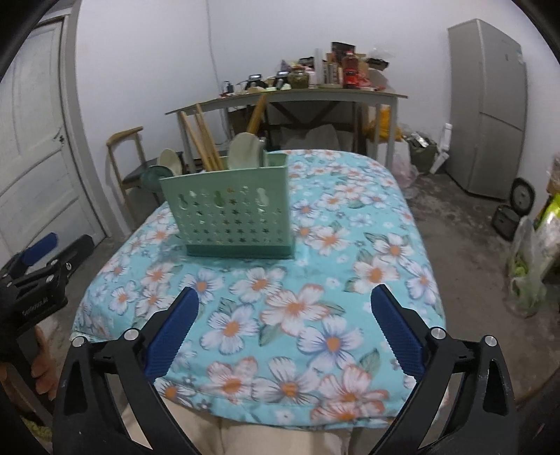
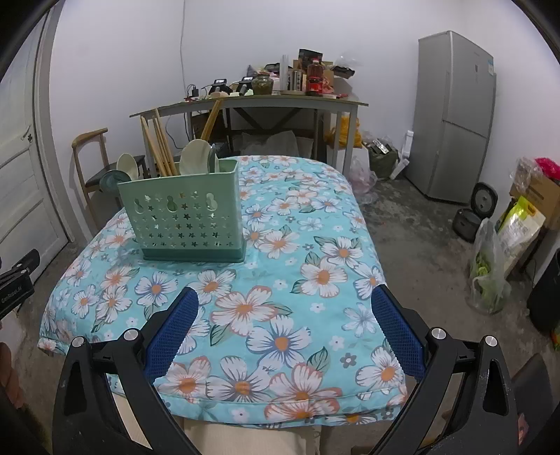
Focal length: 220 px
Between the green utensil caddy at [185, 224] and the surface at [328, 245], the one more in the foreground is the green utensil caddy at [185, 224].
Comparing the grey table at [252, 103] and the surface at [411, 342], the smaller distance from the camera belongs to the surface at [411, 342].
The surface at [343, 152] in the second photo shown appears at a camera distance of 157.1 cm.
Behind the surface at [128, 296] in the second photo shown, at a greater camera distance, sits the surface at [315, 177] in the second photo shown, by 32.6 cm.
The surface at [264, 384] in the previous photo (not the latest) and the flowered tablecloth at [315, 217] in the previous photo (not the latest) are 28.3 cm apart.
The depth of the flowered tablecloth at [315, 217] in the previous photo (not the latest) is 38.3 cm.
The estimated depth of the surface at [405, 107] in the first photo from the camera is 162.2 cm.
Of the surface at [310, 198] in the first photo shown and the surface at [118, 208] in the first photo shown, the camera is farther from the surface at [118, 208] in the first photo shown.
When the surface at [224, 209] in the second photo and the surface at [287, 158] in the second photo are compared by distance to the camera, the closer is the surface at [224, 209] in the second photo.
